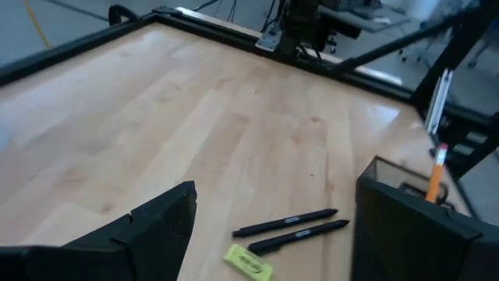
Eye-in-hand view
The sideways and vertical offset from the gripper's axis to the yellow eraser is 22 mm left and 141 mm down.
For the fingers to line up with the pencil, the hand should shift 166 mm right.
